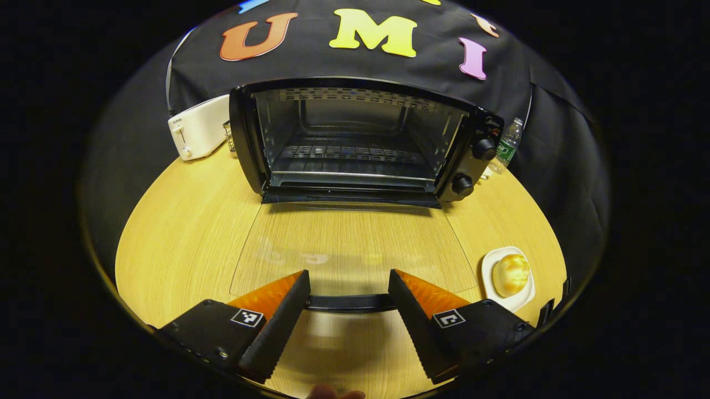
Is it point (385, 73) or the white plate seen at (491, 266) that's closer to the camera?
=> point (385, 73)
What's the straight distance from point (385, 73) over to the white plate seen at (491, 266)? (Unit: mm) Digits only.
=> 304
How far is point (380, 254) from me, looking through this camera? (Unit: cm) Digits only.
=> 20.3
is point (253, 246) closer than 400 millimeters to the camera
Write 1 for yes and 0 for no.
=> 1
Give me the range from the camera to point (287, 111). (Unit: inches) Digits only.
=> 9.6
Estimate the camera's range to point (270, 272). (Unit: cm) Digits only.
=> 17.0
